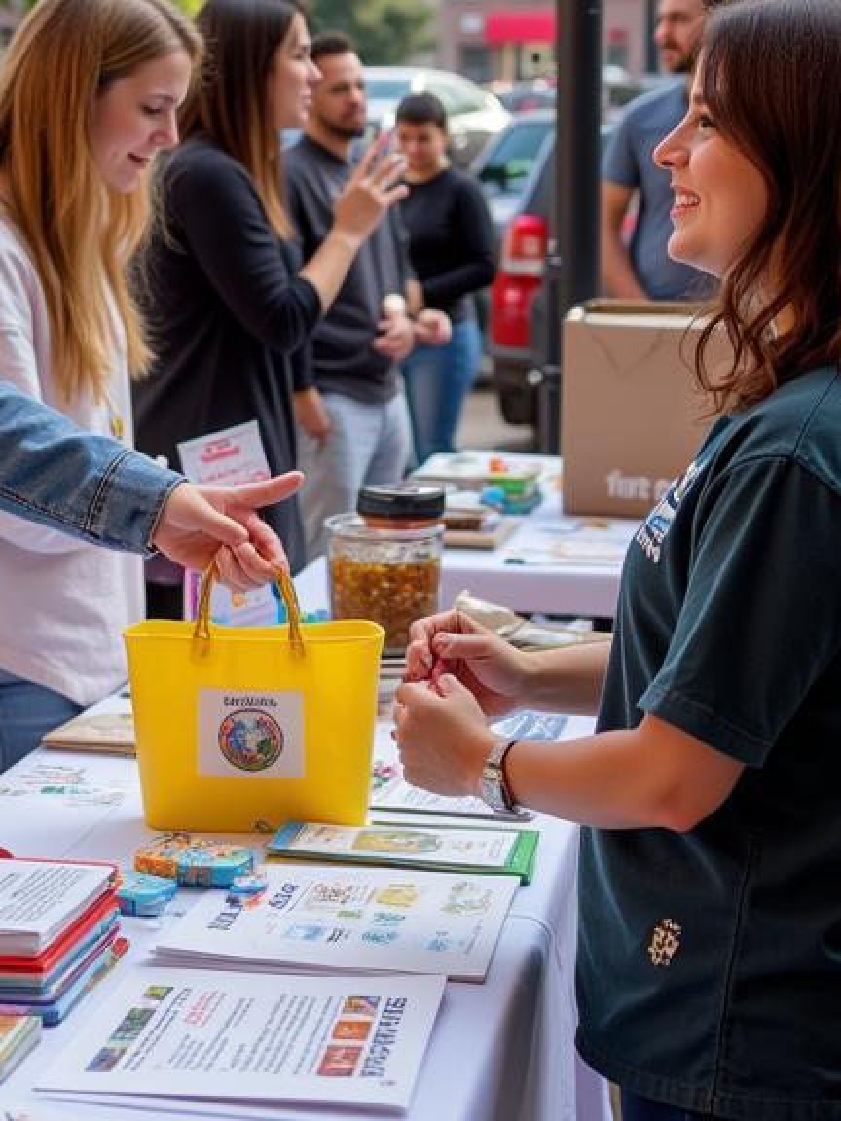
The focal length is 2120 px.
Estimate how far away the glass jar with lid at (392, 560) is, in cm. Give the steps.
Endpoints: (397, 484), (385, 658)
Physical size ≈ 27.2 cm
Apparent size = √((397 - 385)² + (658 - 484)²) = 174 px
Distance = focal length · physical size / apparent size = 2120 · 27.2 / 174 = 331.4 cm
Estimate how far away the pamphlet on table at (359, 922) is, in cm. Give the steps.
Endpoints: (165, 924), (496, 949)
Physical size ≈ 34.6 cm
Apparent size = √((496 - 165)² + (949 - 924)²) = 332 px
Distance = focal length · physical size / apparent size = 2120 · 34.6 / 332 = 220.9 cm
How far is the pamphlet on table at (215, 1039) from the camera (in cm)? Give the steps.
Endpoints: (70, 1031), (428, 1047)
Physical size ≈ 32.4 cm
Apparent size = √((428 - 70)² + (1047 - 1031)²) = 358 px
Distance = focal length · physical size / apparent size = 2120 · 32.4 / 358 = 191.9 cm
